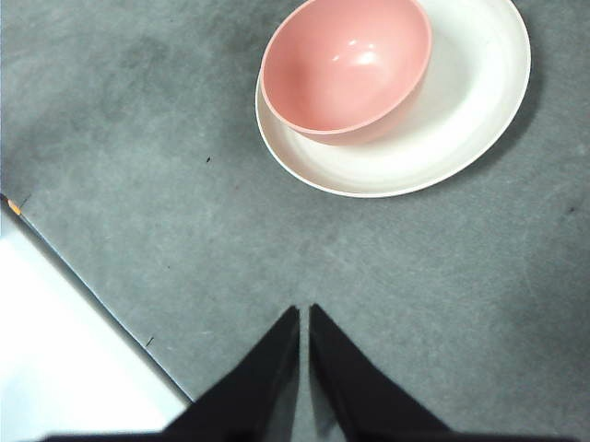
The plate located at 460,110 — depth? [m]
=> Somewhere near 0.306 metres.
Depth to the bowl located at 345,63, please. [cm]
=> Depth: 33.7 centimetres.
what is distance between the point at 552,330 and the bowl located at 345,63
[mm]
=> ~240 millimetres
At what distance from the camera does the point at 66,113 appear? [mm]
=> It's 455 millimetres away.
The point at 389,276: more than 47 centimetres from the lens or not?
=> No
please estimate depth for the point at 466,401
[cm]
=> That's 24.8 centimetres.
